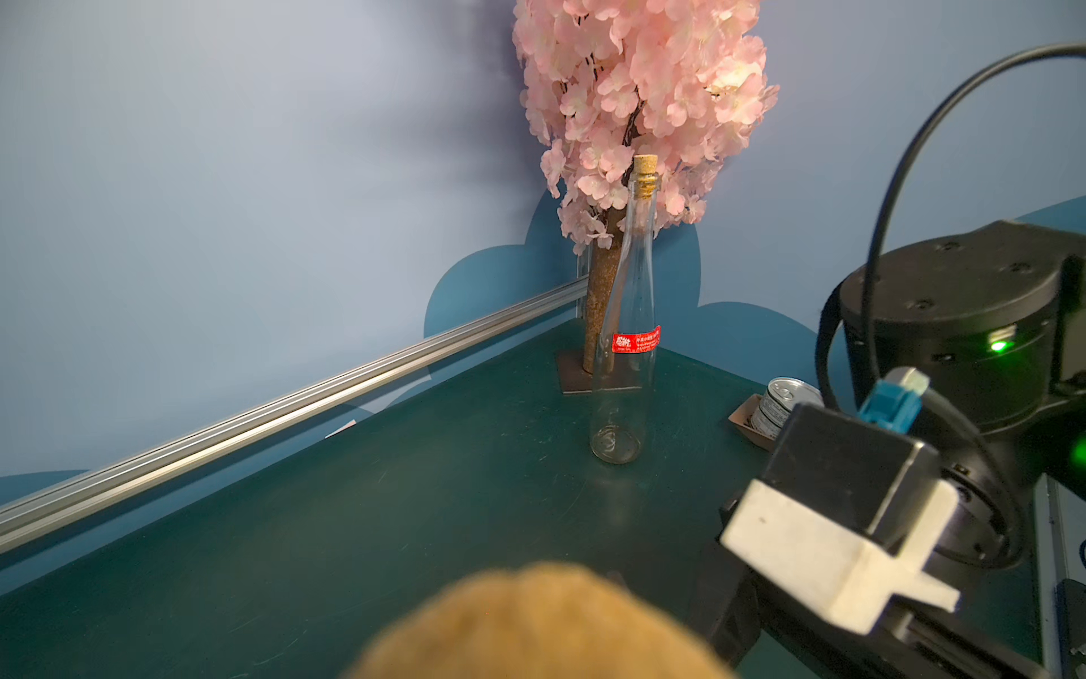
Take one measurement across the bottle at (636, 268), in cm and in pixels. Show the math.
Real size ≈ 33.8 cm
Edges: (613, 462), (650, 155)
Apparent size = √((650 − 613)² + (462 − 155)²) = 309 px
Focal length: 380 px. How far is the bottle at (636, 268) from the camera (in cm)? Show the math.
Depth = focal length × real size / apparent size = 380 × 33.8 / 309 = 41.6 cm
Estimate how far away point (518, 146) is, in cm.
65.9
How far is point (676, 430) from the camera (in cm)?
55.9
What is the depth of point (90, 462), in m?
0.410
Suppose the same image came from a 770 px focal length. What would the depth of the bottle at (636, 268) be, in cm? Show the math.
Depth = focal length × real size / apparent size = 770 × 33.8 / 309 = 84.2 cm
